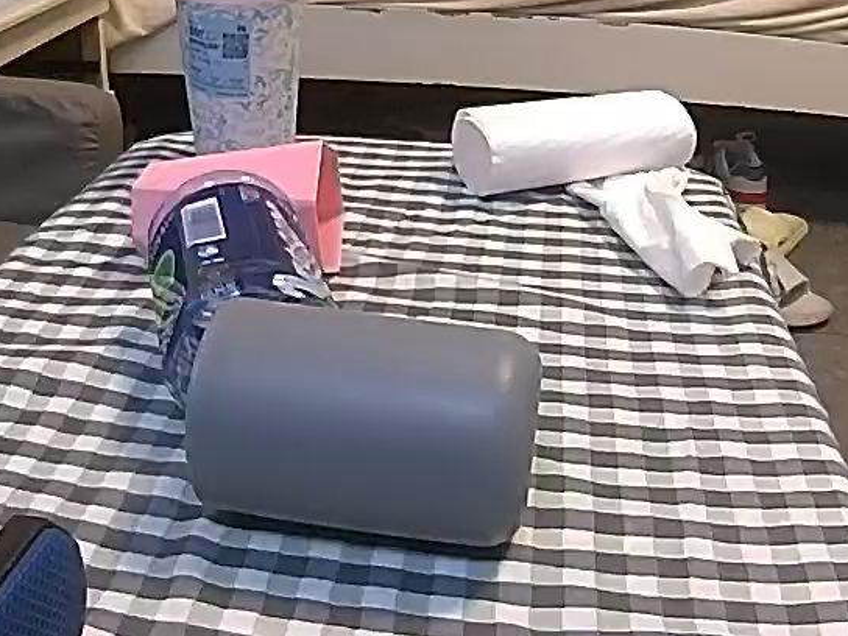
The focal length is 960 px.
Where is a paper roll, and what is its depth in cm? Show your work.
Position in the image: (547, 142)
Edge pixels: (453, 154), (694, 127)
Span in pixels = √((694 - 453)² + (154 - 127)²) = 243 px
Real span ≈ 15.0 cm
Distance from the camera = focal length · real span / span in pixels = 960 · 15.0 / 243 = 59.3 cm
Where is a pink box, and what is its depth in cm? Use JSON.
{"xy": [296, 170], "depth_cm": 43.6}
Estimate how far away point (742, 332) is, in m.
0.434
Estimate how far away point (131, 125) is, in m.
1.816
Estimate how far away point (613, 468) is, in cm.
34.1
